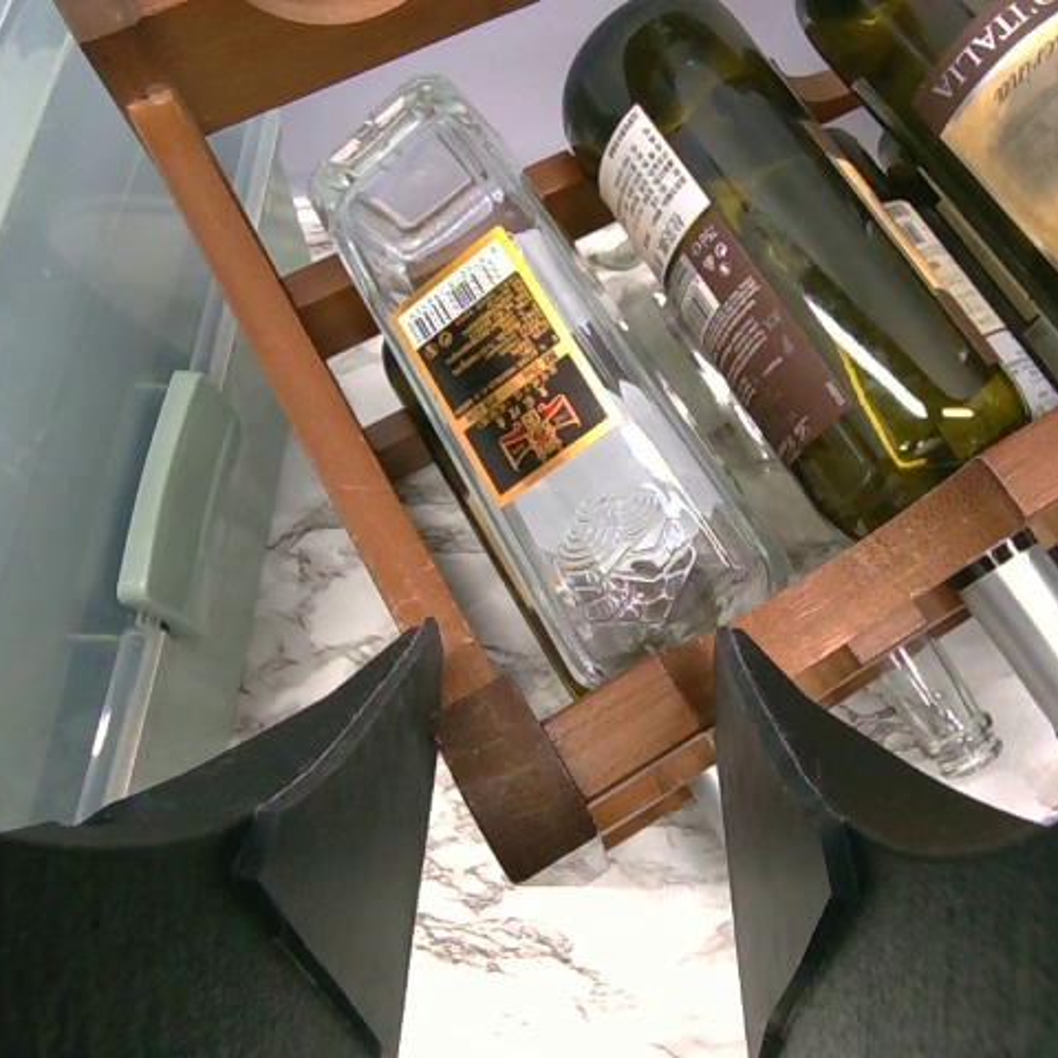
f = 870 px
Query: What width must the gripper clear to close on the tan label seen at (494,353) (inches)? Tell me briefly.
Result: I'd estimate 1.7 inches.
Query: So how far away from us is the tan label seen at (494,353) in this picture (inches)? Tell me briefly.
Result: Depth: 9.9 inches.
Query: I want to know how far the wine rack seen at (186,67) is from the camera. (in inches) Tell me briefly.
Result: Roughly 8.4 inches.
